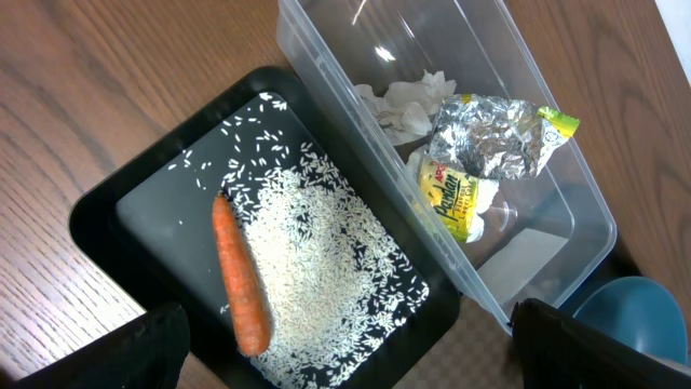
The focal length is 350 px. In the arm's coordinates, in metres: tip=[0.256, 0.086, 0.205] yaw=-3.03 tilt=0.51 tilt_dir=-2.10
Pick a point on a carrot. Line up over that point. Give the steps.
Carrot: at (243, 290)
Where the gripper would land: (267, 222)
Gap right in the picture ~ -0.021 m
Gap up in the picture ~ -0.049 m
Picture right, in the arm's axes = (cos(yaw), sin(yaw)) = (cos(-3.03), sin(-3.03)) = (-0.994, -0.111)
Picture up, in the arm's axes = (-sin(yaw), cos(yaw)) = (0.111, -0.994)
Move = gap right * picture right + gap up * picture up = -0.021 * (-0.994, -0.111) + (-0.049) * (0.111, -0.994) = (0.015, 0.051) m
Target = tip + move = (0.256, 0.086) + (0.015, 0.051) = (0.271, 0.137) m
Distance to move = sqrt(0.015**2 + 0.051**2) = 0.053 m
Lined up to begin with (within 0.02 m)? 0.053 >= 0.02, so no
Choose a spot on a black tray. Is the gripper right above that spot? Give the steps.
Black tray: at (106, 220)
Where the gripper would land: (267, 222)
Gap right in the picture ~ -0.119 m
Gap up in the picture ~ 0.004 m
Picture right, in the arm's axes = (cos(yaw), sin(yaw)) = (cos(-3.03), sin(-3.03)) = (-0.994, -0.111)
Picture up, in the arm's axes = (-sin(yaw), cos(yaw)) = (0.111, -0.994)
Move = gap right * picture right + gap up * picture up = -0.119 * (-0.994, -0.111) + 0.004 * (0.111, -0.994) = (0.119, 0.009) m
Target = tip + move = (0.256, 0.086) + (0.119, 0.009) = (0.375, 0.095) m
Distance to move = sqrt(0.119**2 + 0.009**2) = 0.119 m
Lined up (within 0.02 m)? 0.119 >= 0.02, so no
